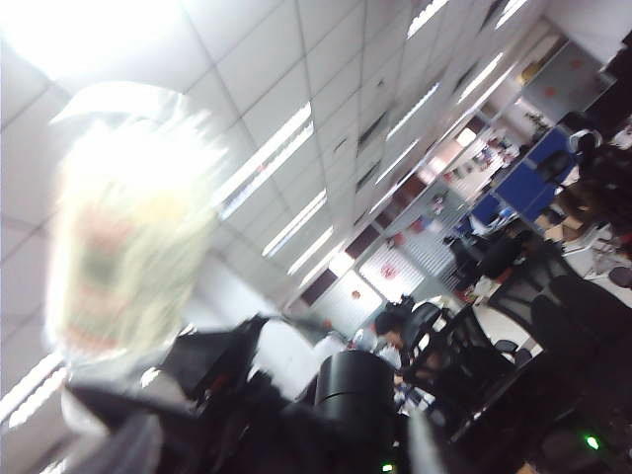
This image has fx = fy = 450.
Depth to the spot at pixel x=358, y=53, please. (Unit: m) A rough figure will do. Maybe 3.27 metres.
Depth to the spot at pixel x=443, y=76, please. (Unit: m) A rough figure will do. Maybe 5.11 metres.
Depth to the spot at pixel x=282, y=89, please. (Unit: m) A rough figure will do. Maybe 2.89 metres.
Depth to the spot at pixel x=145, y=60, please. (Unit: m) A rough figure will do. Maybe 1.92 metres.
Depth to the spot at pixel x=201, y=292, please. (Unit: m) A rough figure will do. Maybe 4.03 metres.
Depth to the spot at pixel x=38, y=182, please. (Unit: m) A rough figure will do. Maybe 2.01 metres.
